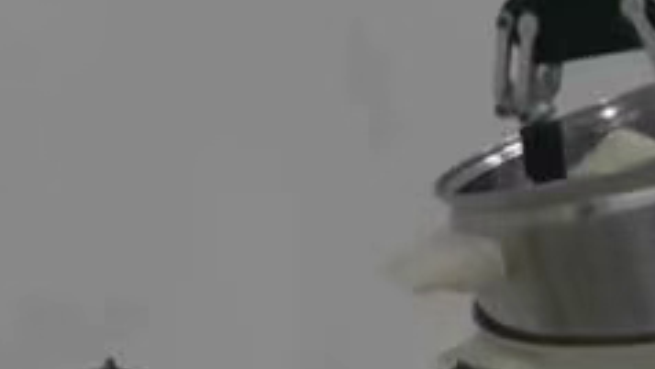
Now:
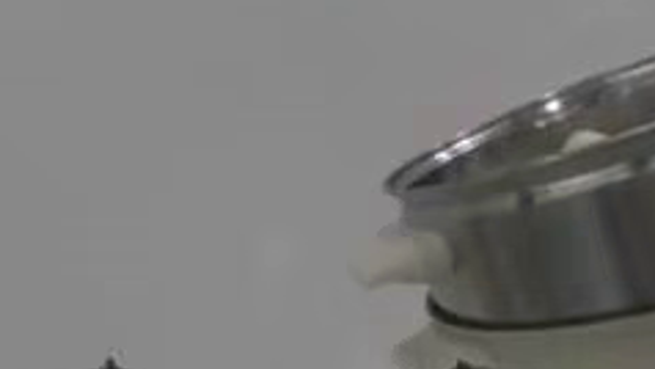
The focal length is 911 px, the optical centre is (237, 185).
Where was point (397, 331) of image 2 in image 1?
[441, 339]
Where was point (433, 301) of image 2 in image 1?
[481, 311]
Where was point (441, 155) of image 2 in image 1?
[492, 159]
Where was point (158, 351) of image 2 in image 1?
[185, 350]
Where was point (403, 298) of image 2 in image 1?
[448, 306]
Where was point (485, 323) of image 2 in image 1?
[538, 337]
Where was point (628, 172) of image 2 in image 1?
out of view
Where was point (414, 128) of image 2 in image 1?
[455, 133]
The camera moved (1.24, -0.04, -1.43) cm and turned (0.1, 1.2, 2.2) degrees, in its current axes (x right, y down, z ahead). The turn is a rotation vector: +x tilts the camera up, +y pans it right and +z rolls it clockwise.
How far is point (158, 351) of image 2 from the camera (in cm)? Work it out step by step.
Same point in image 1: (185, 350)
Lens distortion: small
Without the rotation = (185, 350) rotated by (-0.1, -1.2, -2.2) degrees = (172, 354)
Disparity in x = 172 - 158 = 14 px
Pixels from centre = 172 - 237 = -65 px
Depth = (focal length * move right - pixels from centre * move ahead) / disparity = (911 * 1.24 - (-65) * (-1.43)) / 14 = (1129.64 - 92.95) / 14 = 1036.69 / 14 = 74.0 cm
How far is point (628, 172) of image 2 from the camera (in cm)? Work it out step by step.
Same point in image 1: out of view, so can't triangulate
Depth by eye ≈ 35.7 cm
